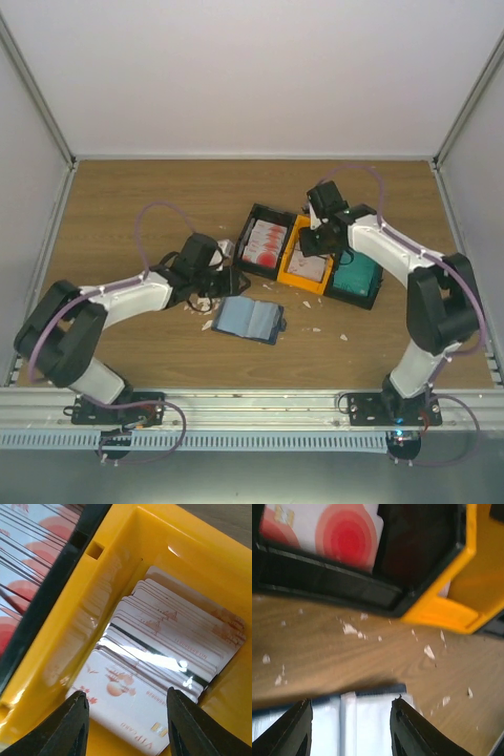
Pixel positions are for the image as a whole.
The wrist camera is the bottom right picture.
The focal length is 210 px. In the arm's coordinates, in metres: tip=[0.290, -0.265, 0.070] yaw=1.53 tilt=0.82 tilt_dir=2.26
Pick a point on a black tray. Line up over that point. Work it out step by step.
Black tray: at (312, 574)
Spot straight below the gripper: (295, 692)
Gap right in the picture ~ -0.010 m (measured parallel to the ground, though from here the point appears right of the landing spot)
Gap up in the picture ~ 0.066 m
Picture right, in the arm's axes = (cos(yaw), sin(yaw)) = (cos(1.53), sin(1.53)) = (0.041, 0.999)
Picture up, in the arm's axes = (-sin(yaw), cos(yaw)) = (-0.999, 0.041)
Move = gap right * picture right + gap up * picture up = -0.010 * (0.041, 0.999) + 0.066 * (-0.999, 0.041) = (-0.066, -0.007) m
Goal = tip + move = (0.290, -0.265) + (-0.066, -0.007) = (0.224, -0.272) m
Length of the move = sqrt((-0.066)**2 + (-0.007)**2) = 0.066 m
Lined up to begin with (within 0.02 m)? 0.066 >= 0.02, so no
